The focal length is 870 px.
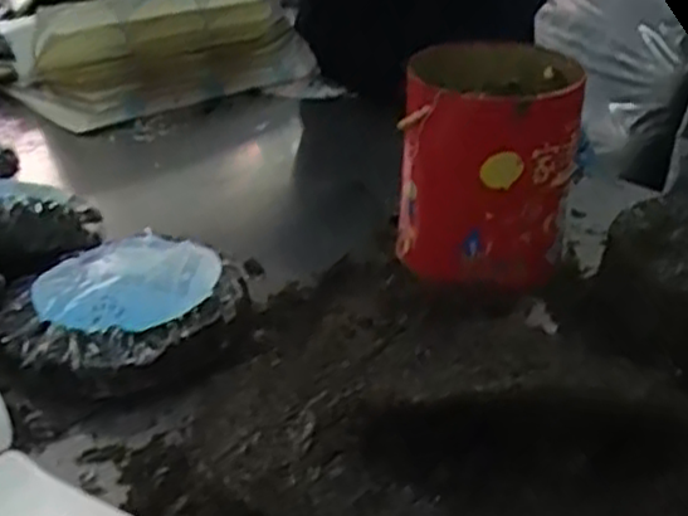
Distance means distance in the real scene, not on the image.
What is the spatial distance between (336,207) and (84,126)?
1.171ft

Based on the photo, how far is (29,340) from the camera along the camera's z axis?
64.9 centimetres

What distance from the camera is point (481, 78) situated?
825mm

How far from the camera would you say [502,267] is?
2.549 ft

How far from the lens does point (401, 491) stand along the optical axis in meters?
0.423

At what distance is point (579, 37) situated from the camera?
2387mm

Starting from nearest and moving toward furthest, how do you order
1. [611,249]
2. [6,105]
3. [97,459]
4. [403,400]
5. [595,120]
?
[403,400], [97,459], [611,249], [6,105], [595,120]

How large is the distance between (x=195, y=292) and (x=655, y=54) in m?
1.767

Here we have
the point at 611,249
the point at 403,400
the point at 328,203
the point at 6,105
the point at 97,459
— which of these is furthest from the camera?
the point at 6,105

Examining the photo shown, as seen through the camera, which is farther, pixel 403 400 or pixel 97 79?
pixel 97 79

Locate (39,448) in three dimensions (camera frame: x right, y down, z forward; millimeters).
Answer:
(-212, 133, 601)

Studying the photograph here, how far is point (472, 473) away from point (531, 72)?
1.737ft

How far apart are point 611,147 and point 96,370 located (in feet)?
5.722

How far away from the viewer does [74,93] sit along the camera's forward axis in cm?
118.1

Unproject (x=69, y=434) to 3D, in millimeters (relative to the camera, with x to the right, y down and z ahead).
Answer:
(-195, 126, 613)

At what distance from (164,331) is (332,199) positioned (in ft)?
1.393

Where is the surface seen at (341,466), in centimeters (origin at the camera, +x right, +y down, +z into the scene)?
(-0.1, 10.7, 44.6)

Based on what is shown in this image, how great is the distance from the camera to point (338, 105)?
130.3 cm

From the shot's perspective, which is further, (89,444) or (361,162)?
(361,162)

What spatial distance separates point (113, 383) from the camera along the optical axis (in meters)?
0.642

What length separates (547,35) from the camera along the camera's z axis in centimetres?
240.4

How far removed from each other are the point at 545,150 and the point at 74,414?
1.393ft
